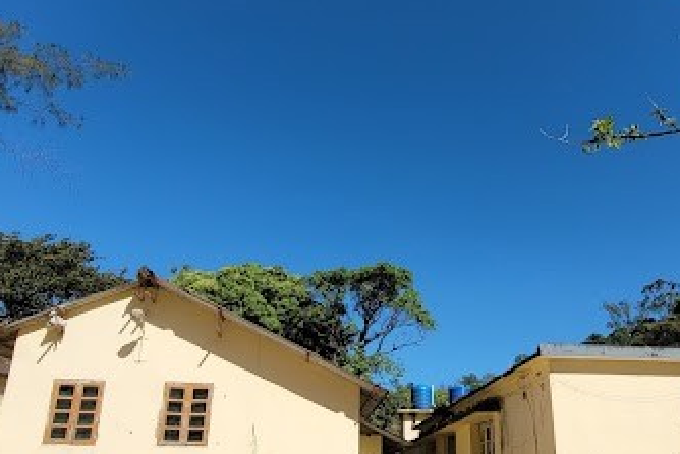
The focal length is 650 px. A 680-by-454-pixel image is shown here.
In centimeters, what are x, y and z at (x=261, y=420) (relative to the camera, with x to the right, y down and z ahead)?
(-164, 424, 1452)

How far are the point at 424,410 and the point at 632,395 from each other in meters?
17.1

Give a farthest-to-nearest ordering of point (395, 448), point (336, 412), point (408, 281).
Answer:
point (408, 281) > point (395, 448) > point (336, 412)

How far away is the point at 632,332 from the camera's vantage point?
36843 millimetres

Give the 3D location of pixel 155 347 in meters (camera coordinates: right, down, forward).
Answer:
(-3.99, 2.65, 14.85)

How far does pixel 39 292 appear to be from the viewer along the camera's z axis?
3270 centimetres

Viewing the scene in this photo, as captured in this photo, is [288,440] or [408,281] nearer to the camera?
[288,440]

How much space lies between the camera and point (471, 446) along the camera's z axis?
685 inches

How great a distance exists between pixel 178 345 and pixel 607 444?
928 centimetres

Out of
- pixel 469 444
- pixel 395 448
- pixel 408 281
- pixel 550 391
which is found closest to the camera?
pixel 550 391

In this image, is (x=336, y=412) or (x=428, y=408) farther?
(x=428, y=408)

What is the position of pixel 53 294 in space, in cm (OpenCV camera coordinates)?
(-1376, 328, 3319)

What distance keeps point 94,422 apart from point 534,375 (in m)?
9.27

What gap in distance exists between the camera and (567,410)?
12505 millimetres

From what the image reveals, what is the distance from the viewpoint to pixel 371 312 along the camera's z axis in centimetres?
2999

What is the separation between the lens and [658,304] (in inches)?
1458

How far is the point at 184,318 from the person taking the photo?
15.2 m

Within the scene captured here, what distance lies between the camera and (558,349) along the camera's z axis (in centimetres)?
1266

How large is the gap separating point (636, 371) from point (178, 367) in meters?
9.74

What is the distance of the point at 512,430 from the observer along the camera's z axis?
14.7 metres

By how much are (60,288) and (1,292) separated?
2772 millimetres

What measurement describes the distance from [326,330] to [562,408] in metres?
18.0

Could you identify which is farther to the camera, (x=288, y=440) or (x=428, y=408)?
(x=428, y=408)
